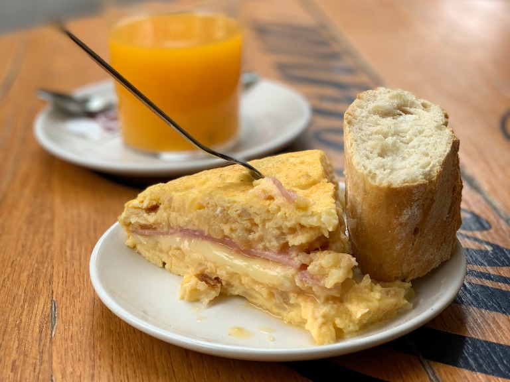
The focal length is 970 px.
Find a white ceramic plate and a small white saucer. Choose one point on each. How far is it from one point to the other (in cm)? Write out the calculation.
White ceramic plate: at (247, 323), depth ≈ 37.7 cm
Small white saucer: at (113, 157), depth ≈ 56.0 cm
Difference across the image ≈ 10.6 cm
Depth difference = 56.0 − 37.7 = 18.3 cm
Total distance = √(difference across the image² + depth difference²) = √(10.6² + 18.3²) = 21.1 cm
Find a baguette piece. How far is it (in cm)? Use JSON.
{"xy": [400, 184], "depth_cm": 37.4}
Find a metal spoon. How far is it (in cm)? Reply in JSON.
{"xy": [102, 101], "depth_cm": 64.0}
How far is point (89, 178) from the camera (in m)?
0.535
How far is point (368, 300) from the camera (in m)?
0.364
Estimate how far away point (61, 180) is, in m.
0.534
